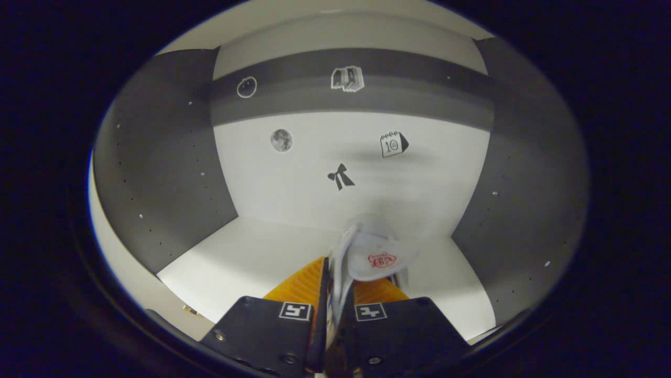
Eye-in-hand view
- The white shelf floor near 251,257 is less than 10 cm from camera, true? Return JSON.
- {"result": false}
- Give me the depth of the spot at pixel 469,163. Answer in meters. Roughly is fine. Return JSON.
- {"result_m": 0.20}
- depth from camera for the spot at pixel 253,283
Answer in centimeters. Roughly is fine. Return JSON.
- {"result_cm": 18}
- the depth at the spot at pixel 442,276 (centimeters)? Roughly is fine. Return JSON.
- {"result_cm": 18}
